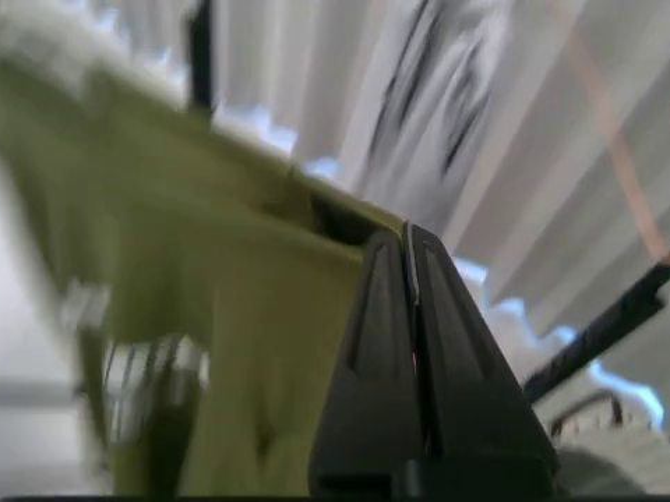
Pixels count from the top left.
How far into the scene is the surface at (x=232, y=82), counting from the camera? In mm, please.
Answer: The depth is 1669mm.
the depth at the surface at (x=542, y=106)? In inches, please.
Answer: It's roughly 39.8in from the lens.
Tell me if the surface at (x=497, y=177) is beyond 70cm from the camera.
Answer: Yes
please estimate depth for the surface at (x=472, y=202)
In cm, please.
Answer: That's 127.0cm.
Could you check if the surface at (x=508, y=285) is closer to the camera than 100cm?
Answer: No
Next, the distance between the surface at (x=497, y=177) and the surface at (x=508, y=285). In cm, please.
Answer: Estimated: 32.3cm.
